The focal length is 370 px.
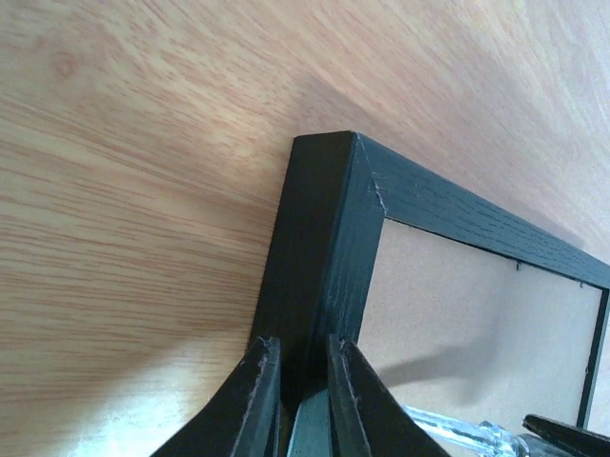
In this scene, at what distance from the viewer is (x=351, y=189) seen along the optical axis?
0.096m

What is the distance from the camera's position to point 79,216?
0.078m

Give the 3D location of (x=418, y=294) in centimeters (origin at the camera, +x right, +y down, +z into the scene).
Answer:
(4.6, 2.7, 14.7)

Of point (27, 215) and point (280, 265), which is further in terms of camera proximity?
point (280, 265)

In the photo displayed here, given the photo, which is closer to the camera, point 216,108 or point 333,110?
point 216,108

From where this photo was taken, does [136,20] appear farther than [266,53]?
No

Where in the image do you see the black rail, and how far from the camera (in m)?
(324, 218), 0.097 m

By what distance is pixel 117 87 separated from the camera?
8.0 centimetres

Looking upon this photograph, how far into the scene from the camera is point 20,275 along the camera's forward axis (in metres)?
0.073

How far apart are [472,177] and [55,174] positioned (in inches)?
6.91

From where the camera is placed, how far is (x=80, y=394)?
0.271 feet

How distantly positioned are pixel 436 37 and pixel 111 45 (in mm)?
127

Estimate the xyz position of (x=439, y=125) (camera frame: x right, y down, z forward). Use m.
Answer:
(0.060, -0.044, 0.161)

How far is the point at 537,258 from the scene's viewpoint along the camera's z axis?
20.9 centimetres

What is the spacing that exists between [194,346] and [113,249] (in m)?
0.034

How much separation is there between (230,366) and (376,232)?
57 millimetres

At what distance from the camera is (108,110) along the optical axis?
0.079 m

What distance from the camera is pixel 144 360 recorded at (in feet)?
0.299
